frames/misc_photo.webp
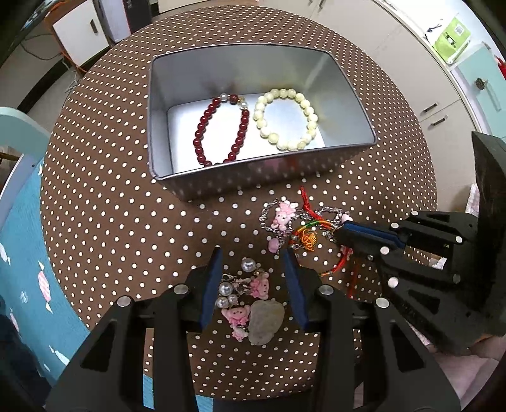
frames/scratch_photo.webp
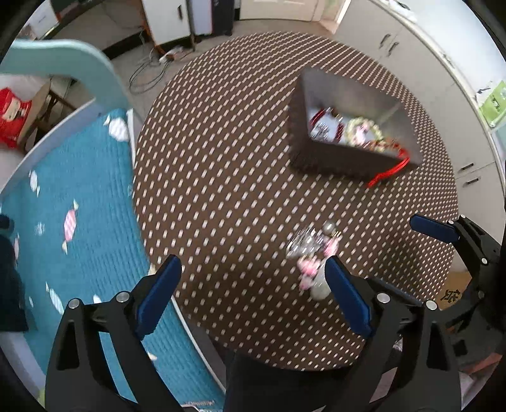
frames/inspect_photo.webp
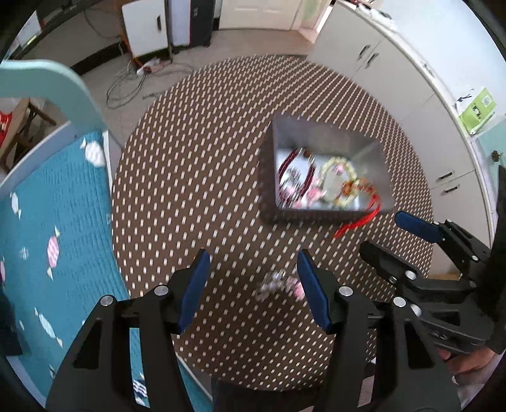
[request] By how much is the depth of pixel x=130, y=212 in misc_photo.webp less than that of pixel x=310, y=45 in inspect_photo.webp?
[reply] 132.5 centimeters
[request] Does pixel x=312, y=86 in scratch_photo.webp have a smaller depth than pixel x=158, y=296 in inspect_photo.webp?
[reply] No
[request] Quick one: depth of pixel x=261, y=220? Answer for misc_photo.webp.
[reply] About 15.8 centimeters
